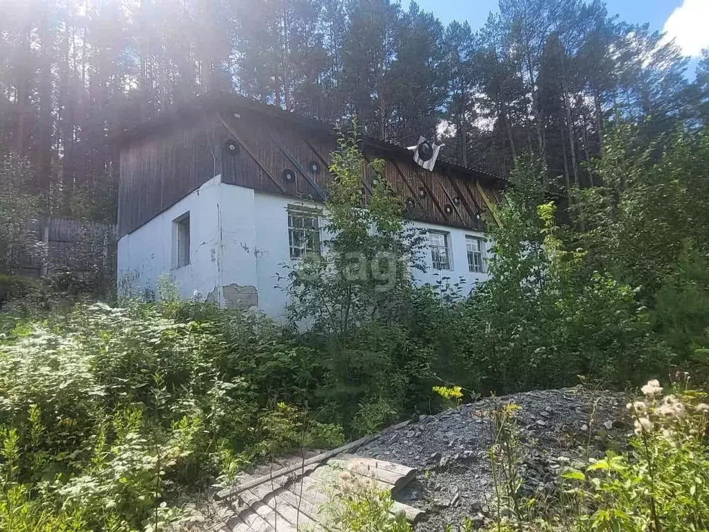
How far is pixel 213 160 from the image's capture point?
9359mm

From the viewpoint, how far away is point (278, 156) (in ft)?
33.6

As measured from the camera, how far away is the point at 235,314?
6.74 metres

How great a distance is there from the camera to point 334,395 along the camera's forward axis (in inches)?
201

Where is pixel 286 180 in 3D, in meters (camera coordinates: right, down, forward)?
(-1.54, -1.93, 10.20)

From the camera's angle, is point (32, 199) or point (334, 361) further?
point (32, 199)

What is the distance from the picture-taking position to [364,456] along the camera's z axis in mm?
3576

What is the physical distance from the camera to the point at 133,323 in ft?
16.2

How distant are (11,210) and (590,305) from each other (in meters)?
13.7

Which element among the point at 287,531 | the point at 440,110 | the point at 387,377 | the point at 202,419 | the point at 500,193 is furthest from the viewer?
the point at 440,110

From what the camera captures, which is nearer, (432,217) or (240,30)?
(432,217)

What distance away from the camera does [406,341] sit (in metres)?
5.84

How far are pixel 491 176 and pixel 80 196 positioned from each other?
54.8 feet

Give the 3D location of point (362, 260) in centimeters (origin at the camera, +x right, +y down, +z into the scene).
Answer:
(11, -7, 605)

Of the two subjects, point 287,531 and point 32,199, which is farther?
point 32,199

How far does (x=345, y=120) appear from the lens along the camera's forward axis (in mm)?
21922

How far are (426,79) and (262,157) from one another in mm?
16278

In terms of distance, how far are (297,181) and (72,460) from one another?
7811 millimetres

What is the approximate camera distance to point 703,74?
21.9 metres

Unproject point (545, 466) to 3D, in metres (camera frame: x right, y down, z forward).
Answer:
(1.33, 1.39, 3.14)

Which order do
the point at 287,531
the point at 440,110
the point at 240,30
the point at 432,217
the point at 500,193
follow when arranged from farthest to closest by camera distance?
the point at 440,110
the point at 240,30
the point at 500,193
the point at 432,217
the point at 287,531

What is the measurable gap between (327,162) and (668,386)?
8.45m

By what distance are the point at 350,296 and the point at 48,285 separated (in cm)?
819
